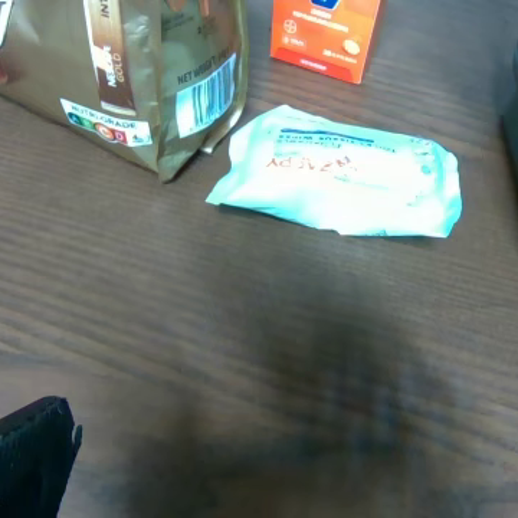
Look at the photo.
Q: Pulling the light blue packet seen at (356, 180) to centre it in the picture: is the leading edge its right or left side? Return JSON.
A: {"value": "left"}
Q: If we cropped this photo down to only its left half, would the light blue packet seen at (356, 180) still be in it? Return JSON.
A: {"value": "no"}
